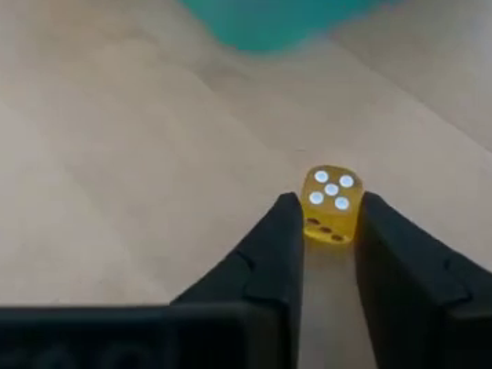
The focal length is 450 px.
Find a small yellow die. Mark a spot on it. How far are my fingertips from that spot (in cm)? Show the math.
Where the fingertips would meet: pixel (324, 211), depth ≈ 10.9 cm
Small yellow die: pixel (330, 203), depth ≈ 10.0 cm
Forward = object depth - fingertip depth = 10.0 - 10.9 = -0.9 cm
Right of the fingertips ≈ 0.0 cm
Down from the fingertips ≈ -0.3 cm
Total distance = √(forward² + right² + down²) = √((-0.9)² + 0.0² + (-0.3)²) = 0.9 cm
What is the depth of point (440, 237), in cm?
11.7
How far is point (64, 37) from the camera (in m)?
0.15
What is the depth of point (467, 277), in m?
0.06
